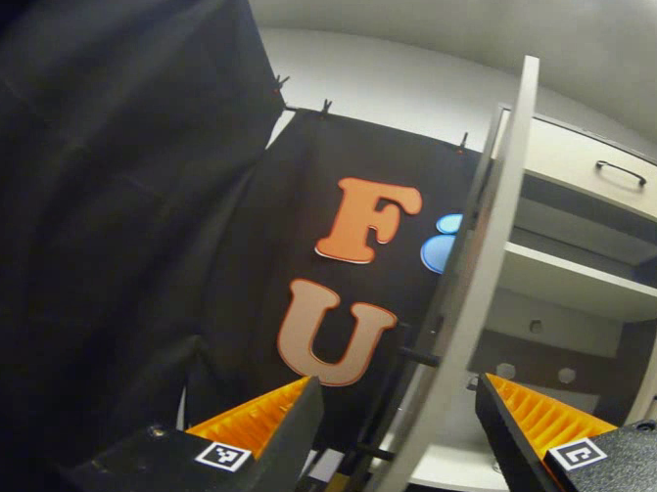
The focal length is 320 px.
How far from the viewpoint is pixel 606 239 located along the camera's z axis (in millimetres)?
460

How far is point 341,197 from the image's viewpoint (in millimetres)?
967

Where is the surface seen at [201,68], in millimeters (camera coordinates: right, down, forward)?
(-336, -462, 593)

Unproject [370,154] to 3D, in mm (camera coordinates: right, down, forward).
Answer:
(133, -352, 1007)

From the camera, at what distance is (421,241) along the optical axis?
0.869 meters

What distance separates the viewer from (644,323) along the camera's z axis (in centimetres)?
39.7

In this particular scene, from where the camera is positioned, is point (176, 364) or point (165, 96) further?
point (176, 364)

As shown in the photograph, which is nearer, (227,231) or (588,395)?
(588,395)

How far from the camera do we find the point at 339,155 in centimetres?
103.0

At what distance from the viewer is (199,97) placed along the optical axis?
0.639 m

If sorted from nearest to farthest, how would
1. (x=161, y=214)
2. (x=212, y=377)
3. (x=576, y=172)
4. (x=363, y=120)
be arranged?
1. (x=576, y=172)
2. (x=161, y=214)
3. (x=212, y=377)
4. (x=363, y=120)

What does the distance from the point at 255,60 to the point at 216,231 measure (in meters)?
0.583

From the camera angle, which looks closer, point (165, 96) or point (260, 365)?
point (165, 96)

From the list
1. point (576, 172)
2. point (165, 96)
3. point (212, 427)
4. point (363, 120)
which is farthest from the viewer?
point (363, 120)

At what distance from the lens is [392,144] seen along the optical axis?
100.6cm

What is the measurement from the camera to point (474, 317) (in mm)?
163

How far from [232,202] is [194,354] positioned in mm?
521

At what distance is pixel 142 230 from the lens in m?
0.628

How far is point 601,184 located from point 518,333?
0.402m

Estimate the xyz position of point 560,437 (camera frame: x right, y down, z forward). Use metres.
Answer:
(0.073, 0.078, 0.065)

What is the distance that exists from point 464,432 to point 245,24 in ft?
4.210

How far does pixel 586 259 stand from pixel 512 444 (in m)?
0.688

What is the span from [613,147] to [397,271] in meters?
0.659
